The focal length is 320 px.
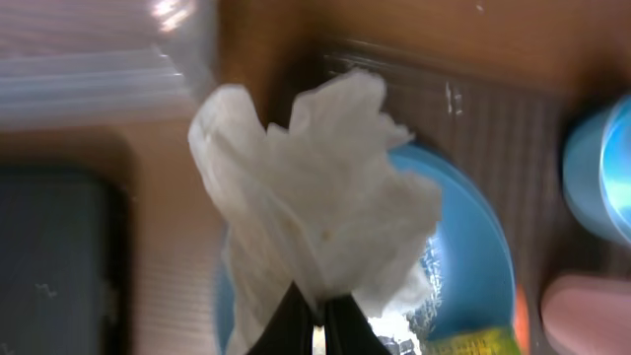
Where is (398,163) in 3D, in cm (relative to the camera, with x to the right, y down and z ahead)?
(5.9, -1.1, 23.5)

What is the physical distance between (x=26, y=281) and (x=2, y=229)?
0.041 m

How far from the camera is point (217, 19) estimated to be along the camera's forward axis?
258 millimetres

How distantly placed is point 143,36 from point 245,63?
3.08 inches

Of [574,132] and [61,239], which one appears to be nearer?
[61,239]

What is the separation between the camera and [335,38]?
271 mm

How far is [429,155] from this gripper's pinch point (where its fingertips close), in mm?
179

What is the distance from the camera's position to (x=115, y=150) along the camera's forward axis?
242 mm

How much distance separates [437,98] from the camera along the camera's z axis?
10.91 inches

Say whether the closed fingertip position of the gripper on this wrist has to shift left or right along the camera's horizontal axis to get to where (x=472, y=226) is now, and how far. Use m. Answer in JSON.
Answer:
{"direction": "right", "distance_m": 0.120}

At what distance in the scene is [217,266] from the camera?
245 millimetres

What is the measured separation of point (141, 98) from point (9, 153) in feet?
0.339

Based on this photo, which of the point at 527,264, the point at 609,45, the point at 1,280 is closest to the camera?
the point at 1,280

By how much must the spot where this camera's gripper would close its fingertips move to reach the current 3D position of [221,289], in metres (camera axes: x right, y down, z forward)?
(-0.062, 0.039, 0.112)

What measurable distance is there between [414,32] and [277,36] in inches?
4.72

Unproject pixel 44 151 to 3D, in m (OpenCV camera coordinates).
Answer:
(-0.203, -0.020, 0.236)

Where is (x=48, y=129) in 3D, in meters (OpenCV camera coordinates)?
(-0.202, -0.036, 0.238)

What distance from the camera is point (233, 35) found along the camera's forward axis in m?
0.260

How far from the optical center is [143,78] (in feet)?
0.790

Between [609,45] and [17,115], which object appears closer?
[17,115]

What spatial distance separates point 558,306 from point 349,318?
0.281m

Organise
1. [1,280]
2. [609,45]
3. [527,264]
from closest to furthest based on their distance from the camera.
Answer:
[1,280] < [527,264] < [609,45]

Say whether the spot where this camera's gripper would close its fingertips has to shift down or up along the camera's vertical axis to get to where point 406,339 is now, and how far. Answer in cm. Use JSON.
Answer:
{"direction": "down", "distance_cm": 9.5}

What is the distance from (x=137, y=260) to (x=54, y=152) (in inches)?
4.01

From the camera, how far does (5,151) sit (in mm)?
233

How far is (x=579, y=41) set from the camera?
0.982 ft

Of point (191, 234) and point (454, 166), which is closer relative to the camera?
point (191, 234)
